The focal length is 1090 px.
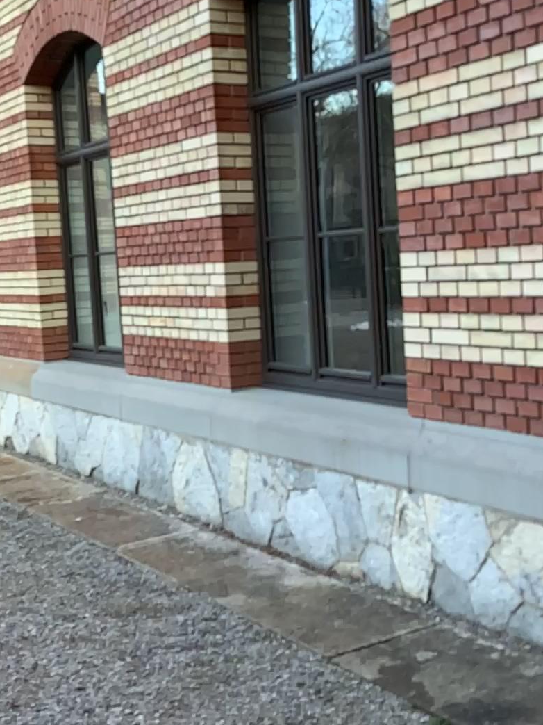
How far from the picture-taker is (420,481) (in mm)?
4926

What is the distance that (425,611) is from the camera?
15.9 ft

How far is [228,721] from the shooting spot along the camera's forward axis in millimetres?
3910

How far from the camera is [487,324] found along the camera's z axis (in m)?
4.60

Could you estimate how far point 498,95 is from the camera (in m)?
4.38

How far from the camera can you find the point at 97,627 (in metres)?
4.96

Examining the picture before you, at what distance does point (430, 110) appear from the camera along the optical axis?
4758 millimetres

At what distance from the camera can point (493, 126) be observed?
443cm

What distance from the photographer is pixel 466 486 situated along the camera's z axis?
469 centimetres

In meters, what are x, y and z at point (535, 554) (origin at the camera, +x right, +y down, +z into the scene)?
(1.05, 0.76, 4.38)
